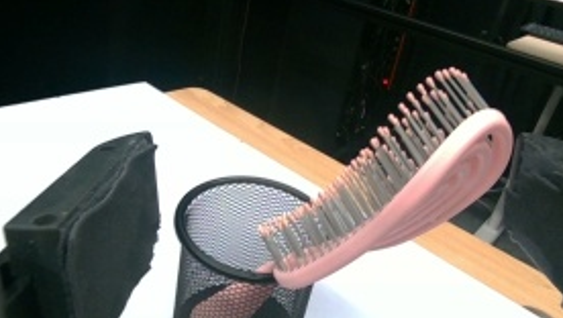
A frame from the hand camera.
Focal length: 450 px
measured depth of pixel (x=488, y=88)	154.9cm
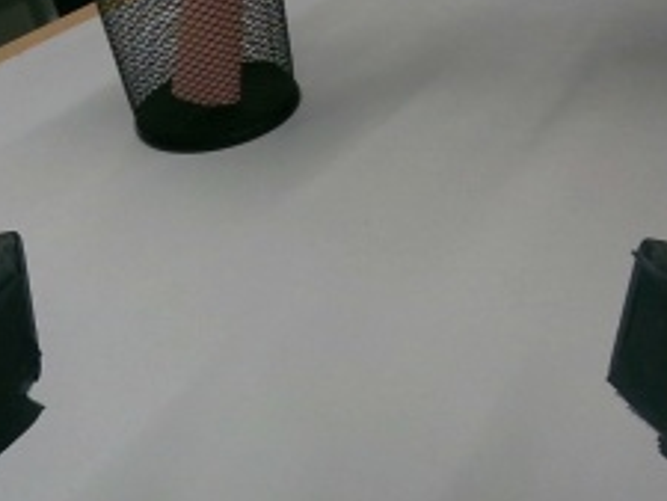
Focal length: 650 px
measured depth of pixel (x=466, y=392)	17.4cm
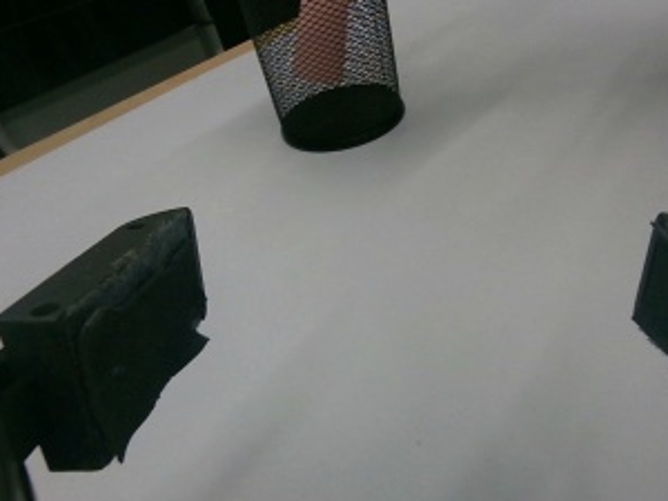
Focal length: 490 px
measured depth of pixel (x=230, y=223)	26.5cm
